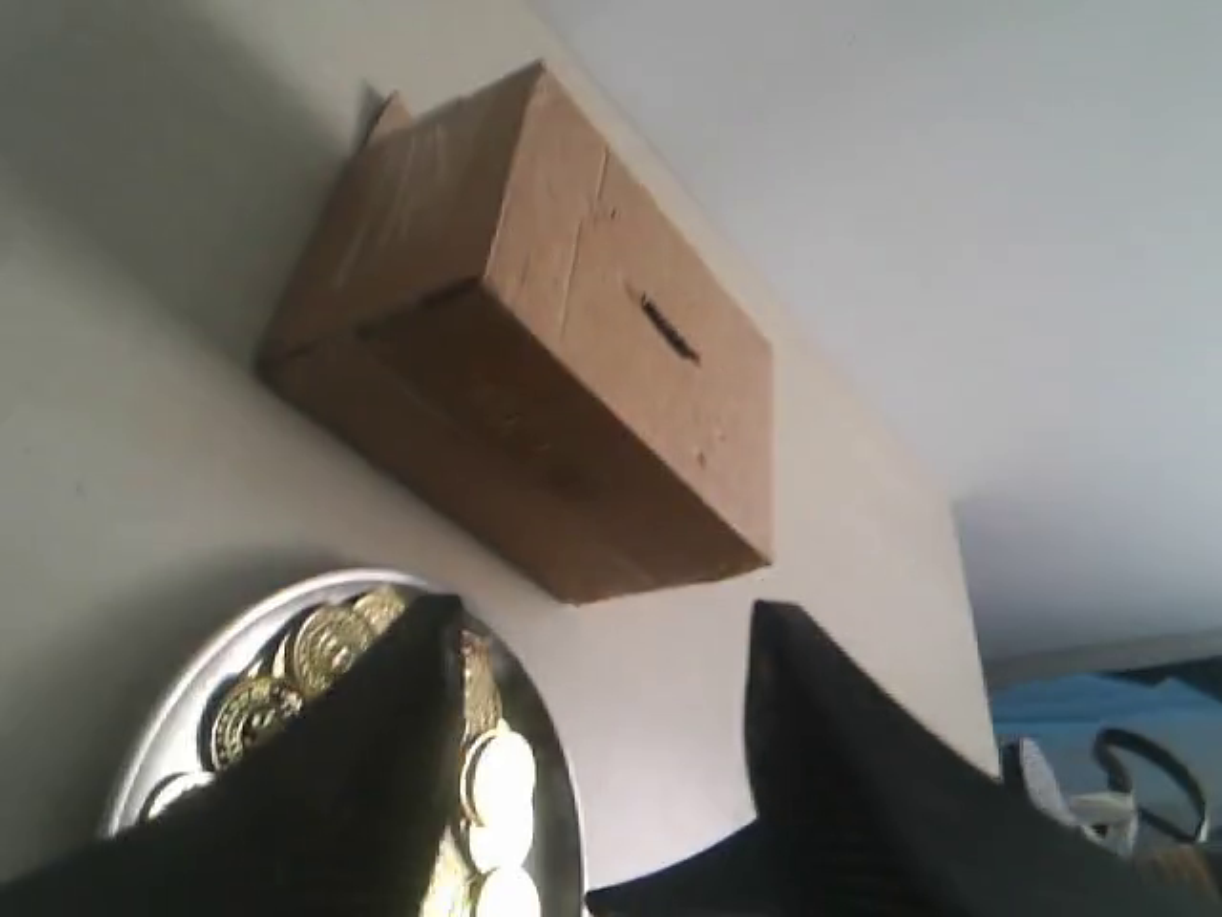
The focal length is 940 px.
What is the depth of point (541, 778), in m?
0.377
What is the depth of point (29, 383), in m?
0.272
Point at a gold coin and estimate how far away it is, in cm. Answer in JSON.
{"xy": [333, 639], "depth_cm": 31.5}
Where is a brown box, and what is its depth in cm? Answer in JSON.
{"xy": [499, 319], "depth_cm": 29.7}
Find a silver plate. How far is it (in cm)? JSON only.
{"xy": [167, 746], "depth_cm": 26.3}
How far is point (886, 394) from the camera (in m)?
0.949
